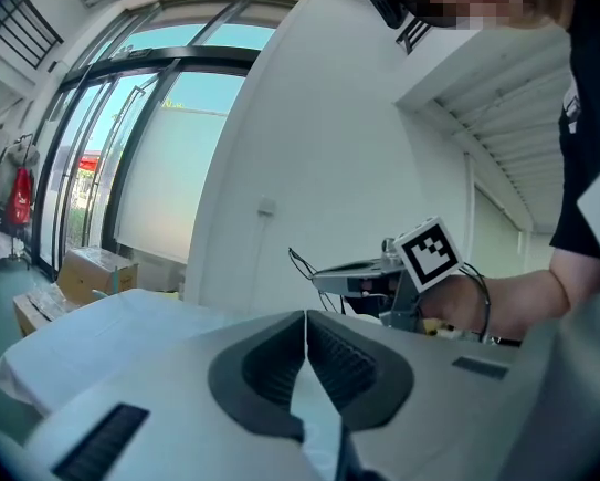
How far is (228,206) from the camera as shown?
2.901ft

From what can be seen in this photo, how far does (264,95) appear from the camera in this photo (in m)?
0.881

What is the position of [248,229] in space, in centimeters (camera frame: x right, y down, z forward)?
(-29.1, -6.0, 91.1)

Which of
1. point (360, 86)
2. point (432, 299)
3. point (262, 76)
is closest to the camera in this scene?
point (432, 299)

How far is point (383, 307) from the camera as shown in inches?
8.86

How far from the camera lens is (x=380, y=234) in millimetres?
1083

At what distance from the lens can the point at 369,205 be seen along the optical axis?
41.59 inches

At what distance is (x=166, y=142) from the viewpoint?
1.079 m

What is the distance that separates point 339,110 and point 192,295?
1.555 meters

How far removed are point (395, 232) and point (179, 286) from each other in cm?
185.1

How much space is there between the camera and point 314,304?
3.295 feet

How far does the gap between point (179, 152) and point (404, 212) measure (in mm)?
1876

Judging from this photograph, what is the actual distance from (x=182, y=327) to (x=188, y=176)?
116.6 cm

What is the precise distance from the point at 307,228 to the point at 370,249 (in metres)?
0.460

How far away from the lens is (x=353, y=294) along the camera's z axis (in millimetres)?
214

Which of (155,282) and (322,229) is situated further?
(155,282)

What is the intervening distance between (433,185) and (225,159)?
1.659 m

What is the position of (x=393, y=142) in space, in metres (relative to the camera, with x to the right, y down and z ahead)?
(0.746, -0.779, 1.088)

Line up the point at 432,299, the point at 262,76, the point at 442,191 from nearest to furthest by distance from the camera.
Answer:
the point at 432,299
the point at 262,76
the point at 442,191

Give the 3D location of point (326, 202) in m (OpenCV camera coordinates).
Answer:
(0.162, -0.230, 0.993)

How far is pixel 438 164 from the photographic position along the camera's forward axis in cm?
121.0

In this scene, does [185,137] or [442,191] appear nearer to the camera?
[185,137]

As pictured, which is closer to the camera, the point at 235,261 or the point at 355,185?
the point at 235,261
